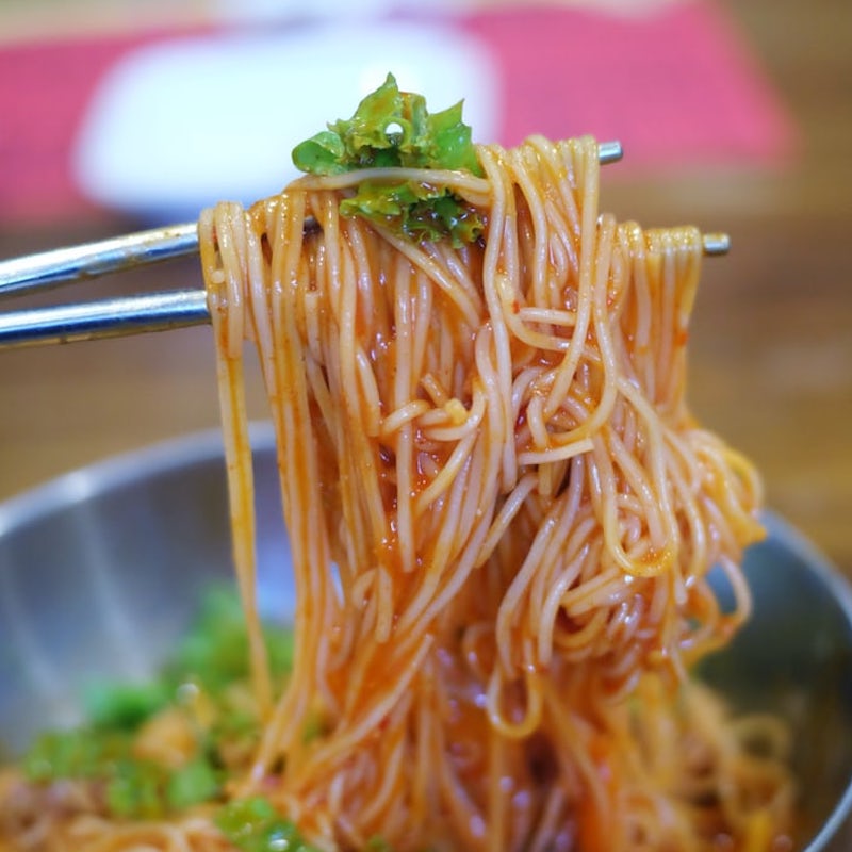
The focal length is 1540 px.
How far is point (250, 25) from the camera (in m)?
0.602
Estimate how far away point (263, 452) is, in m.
0.339
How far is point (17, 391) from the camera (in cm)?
42.6
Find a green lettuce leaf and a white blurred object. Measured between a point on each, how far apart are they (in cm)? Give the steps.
Green lettuce leaf: pixel (402, 147), depth ≈ 24.6 cm
White blurred object: pixel (258, 107), depth ≈ 52.3 cm
Gap in the image plane ≈ 8.3 cm
Depth gap = 52.3 - 24.6 = 27.7 cm
Total distance = √(gap in the image plane² + depth gap²) = √(8.3² + 27.7²) = 28.9 cm
